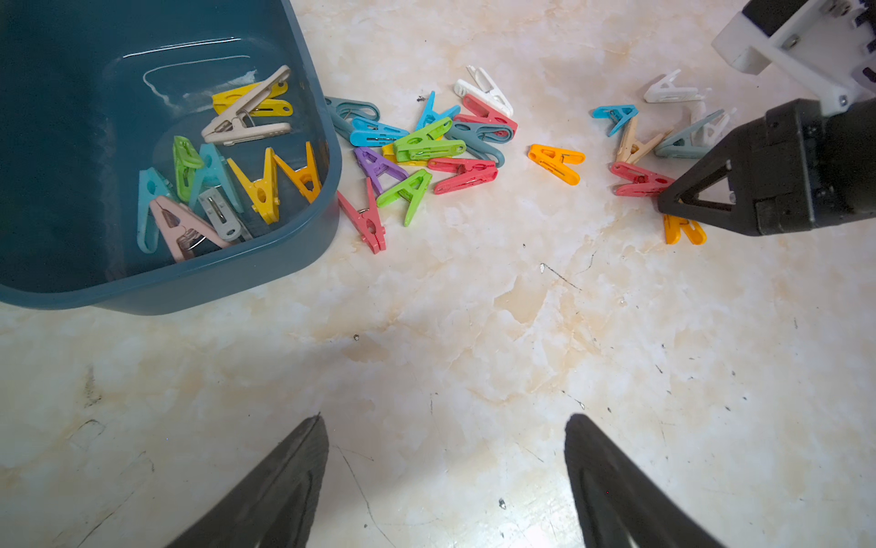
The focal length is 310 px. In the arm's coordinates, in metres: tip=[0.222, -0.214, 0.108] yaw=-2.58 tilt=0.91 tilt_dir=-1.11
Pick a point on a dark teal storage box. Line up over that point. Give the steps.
Dark teal storage box: pixel (114, 73)
Where the gripper would land: (418, 428)
Offset right in the picture ≈ -0.245 m
Offset up in the picture ≈ 0.232 m
Picture right, in the arm's axes = (cos(yaw), sin(yaw)) = (cos(-2.58), sin(-2.58)) = (-0.846, -0.533)
Picture up, in the arm's axes = (-sin(yaw), cos(yaw)) = (0.533, -0.846)
Move = offset right × picture right + offset up × picture up = -0.245 × (-0.846, -0.533) + 0.232 × (0.533, -0.846) = (0.331, -0.066) m
Goal = tip + move = (0.222, -0.214) + (0.331, -0.066) = (0.553, -0.280) m
Distance to move = √(0.331² + (-0.066)²) = 0.338 m
Lined up to begin with (within 0.02 m)? 0.338 ≥ 0.02, so no
